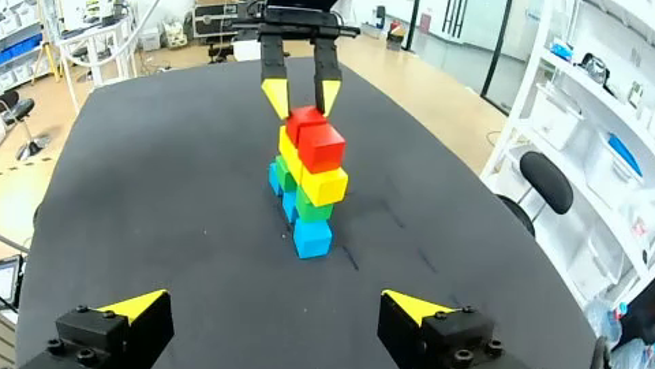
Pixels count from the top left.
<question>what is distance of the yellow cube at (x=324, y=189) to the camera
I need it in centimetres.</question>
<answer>25.0 centimetres</answer>
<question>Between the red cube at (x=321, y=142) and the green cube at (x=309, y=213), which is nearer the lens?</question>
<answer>The red cube</answer>
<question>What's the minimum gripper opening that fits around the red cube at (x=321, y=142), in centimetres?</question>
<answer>3.9 centimetres</answer>
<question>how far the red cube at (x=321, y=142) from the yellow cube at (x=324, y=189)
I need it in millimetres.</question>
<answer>42 millimetres</answer>
